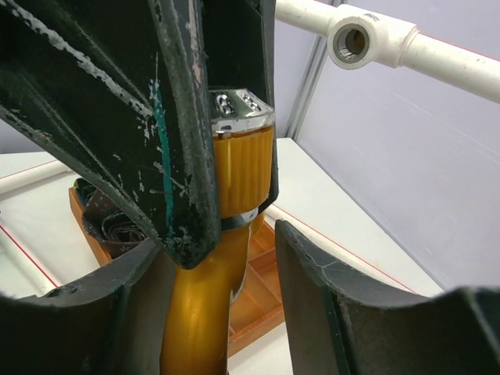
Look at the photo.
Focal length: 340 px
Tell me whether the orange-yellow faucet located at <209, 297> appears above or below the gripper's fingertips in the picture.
below
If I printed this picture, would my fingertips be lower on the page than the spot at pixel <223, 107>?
yes
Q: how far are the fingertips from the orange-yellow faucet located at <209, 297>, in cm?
5.9
